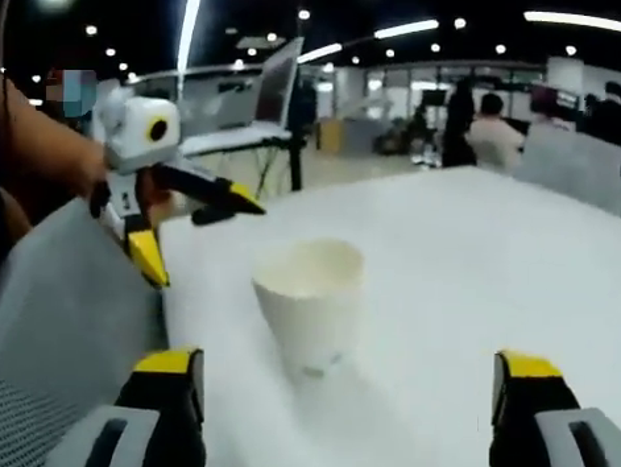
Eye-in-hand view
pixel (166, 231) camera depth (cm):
52.2
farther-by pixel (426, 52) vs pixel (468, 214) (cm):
378.8
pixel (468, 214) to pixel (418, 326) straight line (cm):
39.5
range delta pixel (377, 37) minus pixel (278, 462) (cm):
411.0
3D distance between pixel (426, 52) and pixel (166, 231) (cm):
581.1
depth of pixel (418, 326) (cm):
26.6
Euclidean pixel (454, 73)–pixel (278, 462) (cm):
596.8
